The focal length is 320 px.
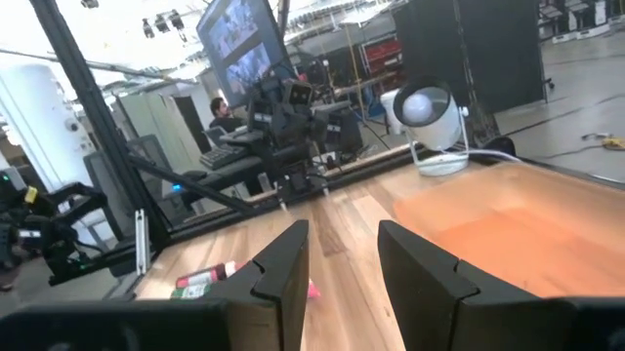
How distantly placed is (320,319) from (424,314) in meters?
0.32

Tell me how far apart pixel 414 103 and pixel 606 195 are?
35.2cm

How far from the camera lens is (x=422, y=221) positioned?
0.41 meters

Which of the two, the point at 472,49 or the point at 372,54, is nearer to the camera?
the point at 472,49

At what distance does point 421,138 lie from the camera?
0.66 meters

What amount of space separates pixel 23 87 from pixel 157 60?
146.7cm

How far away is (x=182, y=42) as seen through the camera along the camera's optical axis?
4235mm

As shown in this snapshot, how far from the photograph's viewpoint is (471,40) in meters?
3.54

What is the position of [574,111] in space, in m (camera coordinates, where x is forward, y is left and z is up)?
(3.193, -2.645, 0.675)

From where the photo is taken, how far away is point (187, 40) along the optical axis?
4248 mm

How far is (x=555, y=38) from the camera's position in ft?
14.62

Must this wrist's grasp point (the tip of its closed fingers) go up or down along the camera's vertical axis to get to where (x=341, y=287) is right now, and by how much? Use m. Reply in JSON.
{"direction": "down", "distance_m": 0.123}

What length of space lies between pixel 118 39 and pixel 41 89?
113.8cm

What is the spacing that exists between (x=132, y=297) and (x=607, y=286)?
659mm

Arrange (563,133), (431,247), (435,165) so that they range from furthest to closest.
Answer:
(563,133)
(435,165)
(431,247)

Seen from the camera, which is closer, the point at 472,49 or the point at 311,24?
the point at 472,49

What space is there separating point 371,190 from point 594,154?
8.165 feet

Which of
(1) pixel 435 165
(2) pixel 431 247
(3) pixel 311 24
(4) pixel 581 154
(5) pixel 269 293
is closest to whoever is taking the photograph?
(5) pixel 269 293

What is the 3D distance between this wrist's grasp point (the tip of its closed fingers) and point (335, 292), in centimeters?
32.2

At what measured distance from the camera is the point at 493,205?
426 mm

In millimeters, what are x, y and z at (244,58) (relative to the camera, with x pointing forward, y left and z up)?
(1206, 262, 453)

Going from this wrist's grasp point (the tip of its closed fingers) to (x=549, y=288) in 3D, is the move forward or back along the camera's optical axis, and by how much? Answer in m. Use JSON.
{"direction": "forward", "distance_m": 0.197}

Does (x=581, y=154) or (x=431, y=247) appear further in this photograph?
(x=581, y=154)

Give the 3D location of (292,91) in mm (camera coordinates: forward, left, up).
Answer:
(596, 40, 163)

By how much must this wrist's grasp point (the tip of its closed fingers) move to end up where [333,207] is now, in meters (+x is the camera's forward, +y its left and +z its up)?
(0.566, -0.032, -0.043)

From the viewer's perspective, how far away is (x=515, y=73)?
3.56 meters

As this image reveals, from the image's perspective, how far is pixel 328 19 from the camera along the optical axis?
4389 millimetres
